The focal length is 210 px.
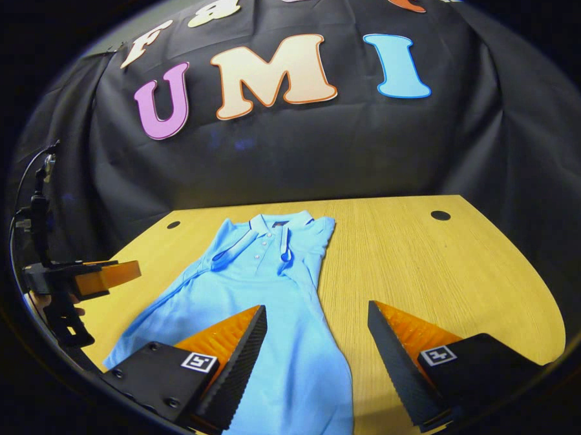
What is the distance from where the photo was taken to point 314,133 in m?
0.54

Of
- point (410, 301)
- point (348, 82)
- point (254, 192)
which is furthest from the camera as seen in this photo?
point (254, 192)

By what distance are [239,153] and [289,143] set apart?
0.16 m

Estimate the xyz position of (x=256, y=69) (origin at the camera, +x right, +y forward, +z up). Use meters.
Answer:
(-0.120, 0.457, 0.496)

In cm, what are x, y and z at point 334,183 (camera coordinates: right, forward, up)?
(13.4, 61.7, 11.9)

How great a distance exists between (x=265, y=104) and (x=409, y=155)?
46.1 cm

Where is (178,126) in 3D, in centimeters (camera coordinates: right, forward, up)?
(-37.5, 54.2, 33.1)

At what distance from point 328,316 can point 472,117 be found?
0.80 meters

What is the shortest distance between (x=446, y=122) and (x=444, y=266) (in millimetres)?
518

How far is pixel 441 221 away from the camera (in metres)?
0.41

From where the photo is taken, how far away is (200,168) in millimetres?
636

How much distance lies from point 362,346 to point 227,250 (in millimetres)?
331

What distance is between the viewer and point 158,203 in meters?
0.71

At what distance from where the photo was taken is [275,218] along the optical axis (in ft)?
1.91

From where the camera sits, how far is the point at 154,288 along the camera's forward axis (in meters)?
0.36

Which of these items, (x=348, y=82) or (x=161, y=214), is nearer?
(x=348, y=82)

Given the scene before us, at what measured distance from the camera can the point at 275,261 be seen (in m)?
0.39

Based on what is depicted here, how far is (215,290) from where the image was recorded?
13.29 inches

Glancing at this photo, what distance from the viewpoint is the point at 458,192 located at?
56.3cm

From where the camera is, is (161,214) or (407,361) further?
(161,214)

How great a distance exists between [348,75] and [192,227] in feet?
2.31

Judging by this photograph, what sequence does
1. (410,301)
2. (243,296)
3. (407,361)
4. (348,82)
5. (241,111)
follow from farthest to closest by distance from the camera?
(241,111)
(348,82)
(243,296)
(410,301)
(407,361)
